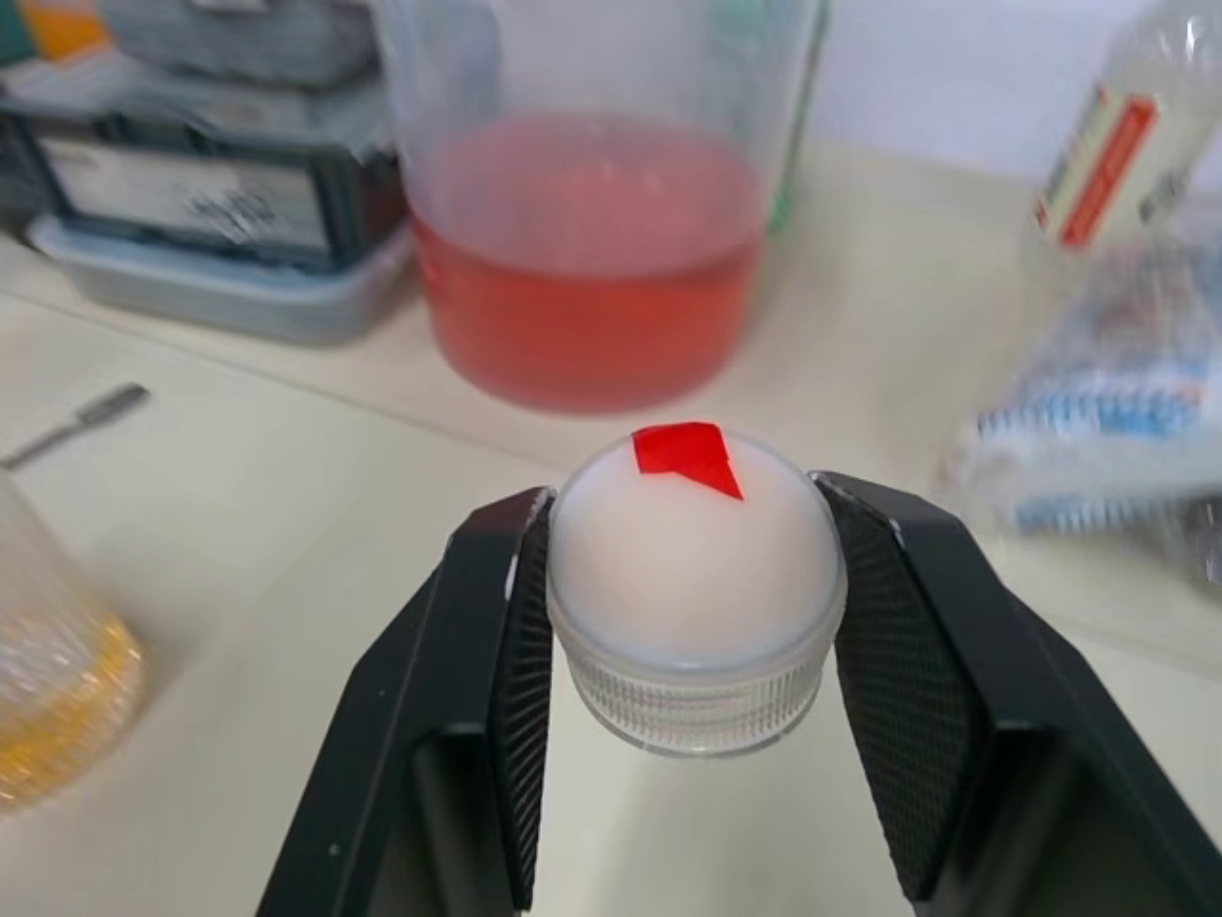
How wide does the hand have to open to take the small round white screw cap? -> Approx. 0.034 meters.
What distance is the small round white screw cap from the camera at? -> Approx. 0.080 meters.
